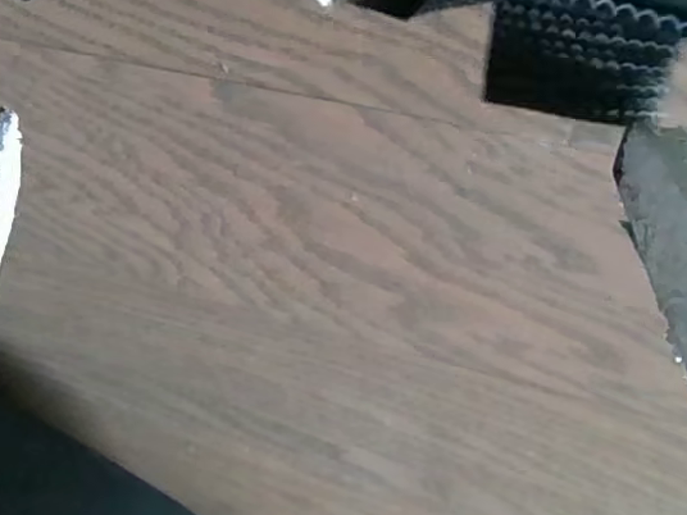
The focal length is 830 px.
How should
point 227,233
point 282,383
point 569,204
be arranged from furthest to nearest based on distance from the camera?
point 282,383
point 227,233
point 569,204

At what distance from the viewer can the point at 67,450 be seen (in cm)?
44.4

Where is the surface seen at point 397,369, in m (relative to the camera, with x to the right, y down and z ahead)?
(0.023, 0.050, 0.382)

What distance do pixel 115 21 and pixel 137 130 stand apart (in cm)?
4.9

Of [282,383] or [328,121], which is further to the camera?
[282,383]

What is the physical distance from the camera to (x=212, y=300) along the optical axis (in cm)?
38.4

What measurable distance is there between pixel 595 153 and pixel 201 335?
0.712ft

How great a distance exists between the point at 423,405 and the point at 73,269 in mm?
181

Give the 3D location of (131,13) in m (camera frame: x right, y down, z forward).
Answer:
(-0.074, -0.085, 0.275)

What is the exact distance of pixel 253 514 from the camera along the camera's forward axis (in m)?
0.54

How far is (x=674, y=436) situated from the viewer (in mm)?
360

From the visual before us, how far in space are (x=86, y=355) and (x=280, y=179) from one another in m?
0.20

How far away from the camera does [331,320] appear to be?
14.56 inches

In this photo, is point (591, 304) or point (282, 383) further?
point (282, 383)

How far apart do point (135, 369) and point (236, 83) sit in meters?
0.22

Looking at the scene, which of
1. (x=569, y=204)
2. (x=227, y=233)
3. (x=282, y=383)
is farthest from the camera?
(x=282, y=383)

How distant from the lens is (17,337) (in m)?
0.46

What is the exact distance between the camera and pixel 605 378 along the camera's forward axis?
346 millimetres

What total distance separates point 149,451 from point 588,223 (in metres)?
0.33

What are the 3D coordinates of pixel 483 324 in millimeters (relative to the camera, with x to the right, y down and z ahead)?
(55, 26, 343)

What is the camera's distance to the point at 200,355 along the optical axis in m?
0.42

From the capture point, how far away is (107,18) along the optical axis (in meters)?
0.28

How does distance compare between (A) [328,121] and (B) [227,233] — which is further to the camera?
(B) [227,233]
